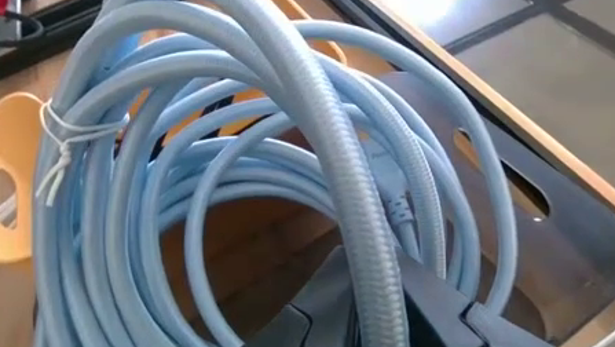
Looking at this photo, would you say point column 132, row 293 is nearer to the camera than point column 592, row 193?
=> Yes.
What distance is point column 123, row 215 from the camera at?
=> 15 cm.
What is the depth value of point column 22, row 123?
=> Close to 29 cm.
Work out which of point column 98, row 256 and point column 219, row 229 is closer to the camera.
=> Point column 98, row 256, I think.
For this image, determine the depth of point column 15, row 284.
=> It's about 30 cm away.
